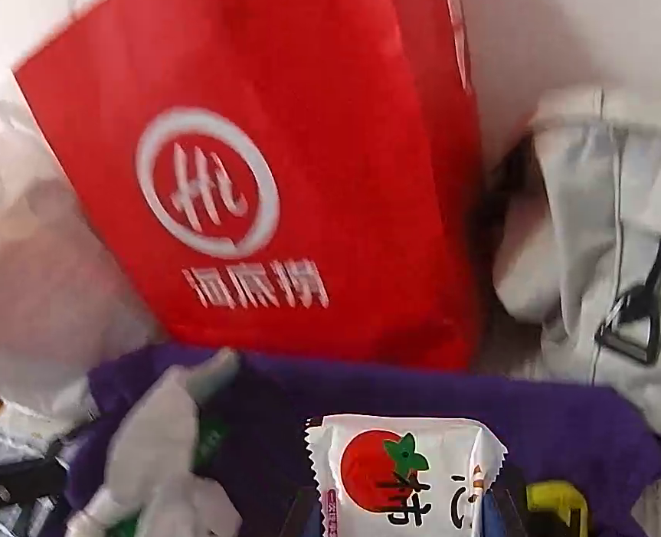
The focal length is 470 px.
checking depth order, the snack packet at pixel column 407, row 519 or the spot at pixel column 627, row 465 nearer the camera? the snack packet at pixel column 407, row 519
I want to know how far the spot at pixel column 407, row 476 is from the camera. 4.0 in
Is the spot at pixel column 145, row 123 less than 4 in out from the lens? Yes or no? no
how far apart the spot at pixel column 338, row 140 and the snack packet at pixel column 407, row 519 5.9 in
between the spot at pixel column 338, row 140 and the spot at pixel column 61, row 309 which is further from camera the spot at pixel column 61, row 309
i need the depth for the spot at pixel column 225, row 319 11.8 in
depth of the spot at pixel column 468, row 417 9.1 in
